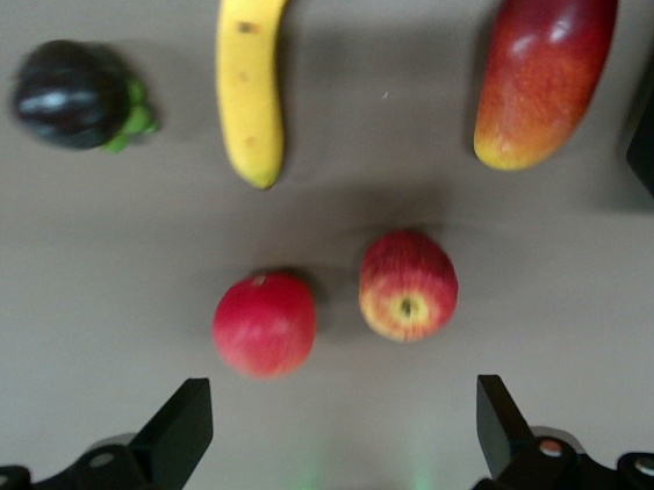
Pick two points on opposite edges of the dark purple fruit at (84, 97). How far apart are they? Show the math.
True size ≈ 6.3 cm
Edge pixels: (79, 150), (91, 44)
Apparent size = √((91 − 79)² + (150 − 44)²) = 107 px
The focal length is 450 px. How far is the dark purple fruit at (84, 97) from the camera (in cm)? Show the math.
Depth = focal length × true size ÷ apparent size = 450 × 6.3 ÷ 107 = 26.5 cm
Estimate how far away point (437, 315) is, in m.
0.304
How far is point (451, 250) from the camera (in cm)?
34.9
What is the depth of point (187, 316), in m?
0.394
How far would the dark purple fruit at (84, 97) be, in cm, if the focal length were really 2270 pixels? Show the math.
Depth = focal length × true size ÷ apparent size = 2270 × 6.3 ÷ 107 = 133.7 cm
